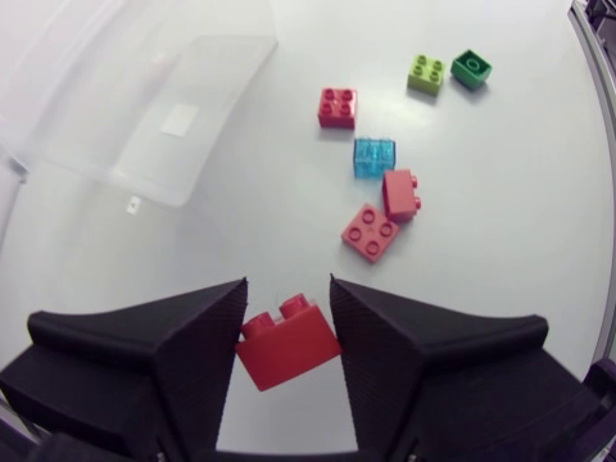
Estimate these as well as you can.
In camera coordinates, the light blue brick located at x=372, y=157 has a depth of 20 centimeters.
The dark green brick located at x=469, y=67 has a depth from the camera of 22 centimeters.
The picture puts the bench located at x=531, y=282 at a depth of 19 centimeters.
The camera sees the single red brick located at x=336, y=105 at a depth of 23 centimeters.
From the lens, the spot at x=451, y=257 is about 21 centimeters away.
From where the picture was taken, the lime brick located at x=425, y=73 is about 22 centimeters away.
Compared with the spot at x=440, y=284, the spot at x=87, y=13 is farther from the lens by 14 centimeters.
The bench located at x=531, y=282 lies at a distance from the single red brick located at x=336, y=105 of about 23 centimeters.
